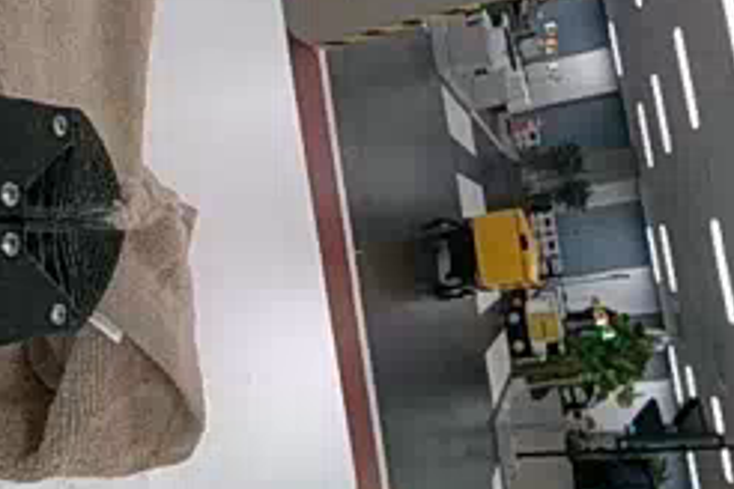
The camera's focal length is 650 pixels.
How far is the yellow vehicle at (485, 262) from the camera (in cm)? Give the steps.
Actual span ~ 51.5 cm
Endpoints: (478, 217), (490, 288)
Span in pixels = sqrt((490 - 478)**2 + (288 - 217)**2) = 72 px
Distance from the camera = focal length * actual span / span in pixels = 650 * 51.5 / 72 = 464.9 cm
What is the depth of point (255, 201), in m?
0.48
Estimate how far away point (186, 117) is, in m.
0.41
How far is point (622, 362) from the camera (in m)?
8.21
